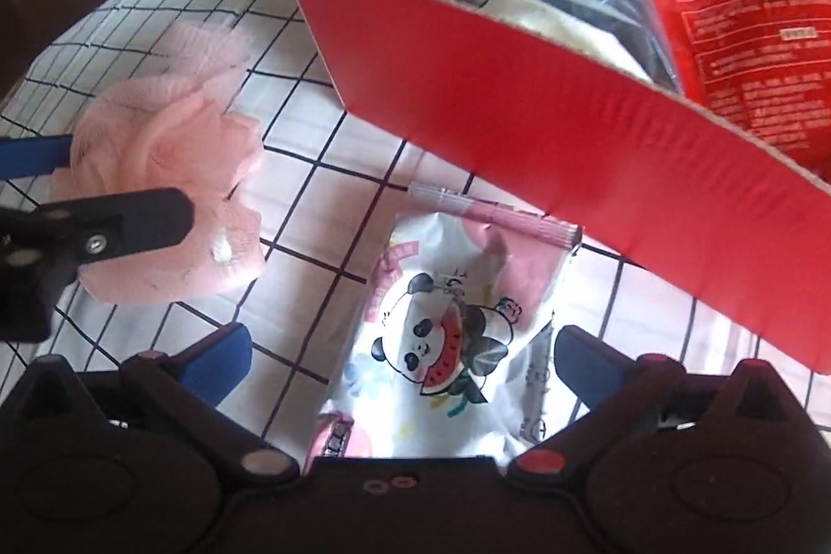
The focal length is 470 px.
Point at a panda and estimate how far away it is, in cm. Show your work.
Location: (448, 342)
Opposite edges: (384, 318), (501, 359)
Span in the image = √((501 − 384)² + (359 − 318)²) = 124 px
Physical span ≈ 4.6 cm
Depth = focal length × physical span / span in the image = 470 × 4.6 / 124 = 17.4 cm
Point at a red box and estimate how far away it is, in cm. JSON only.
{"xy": [667, 184], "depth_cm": 12.0}
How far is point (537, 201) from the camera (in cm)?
19.3
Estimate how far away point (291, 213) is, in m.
0.220
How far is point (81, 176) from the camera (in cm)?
15.3
